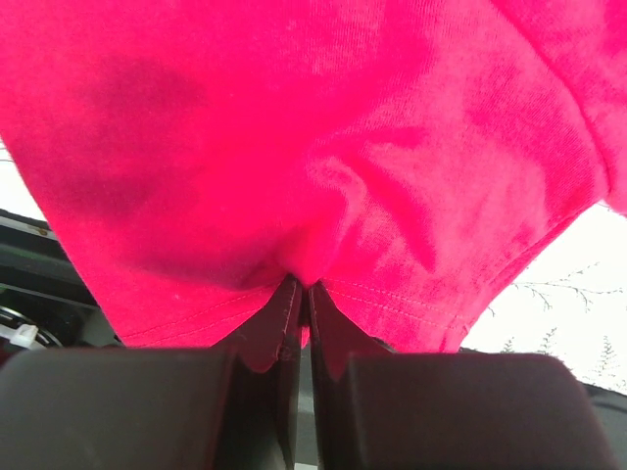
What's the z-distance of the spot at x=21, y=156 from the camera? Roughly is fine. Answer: Close to 0.11 meters.
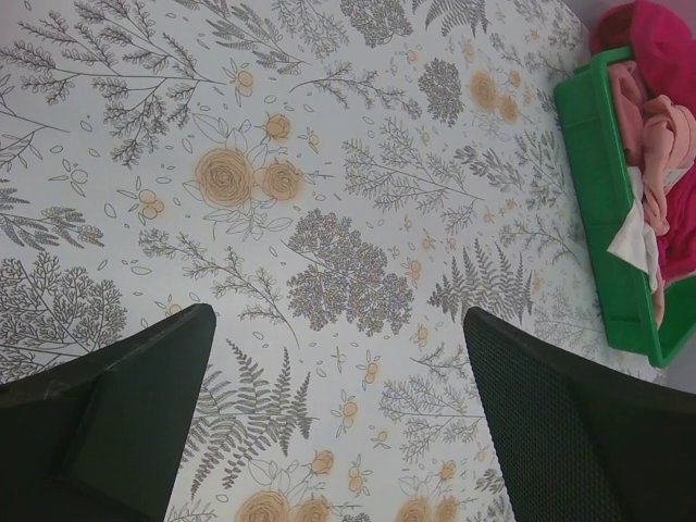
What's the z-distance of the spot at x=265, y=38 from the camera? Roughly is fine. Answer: Close to 0.30 meters.
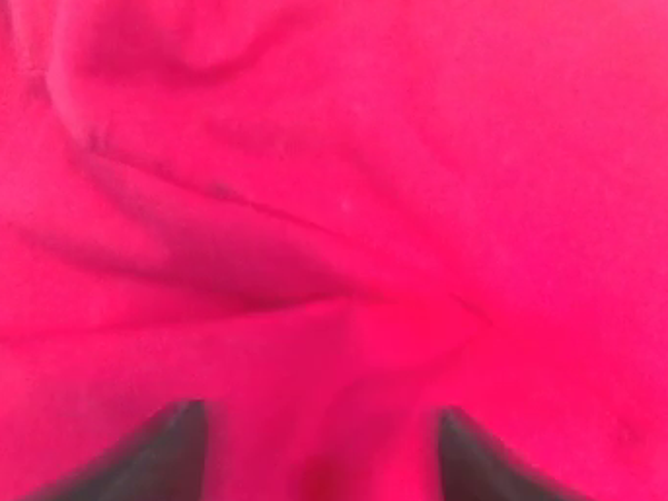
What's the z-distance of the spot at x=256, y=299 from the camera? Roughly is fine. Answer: Close to 0.20 meters.
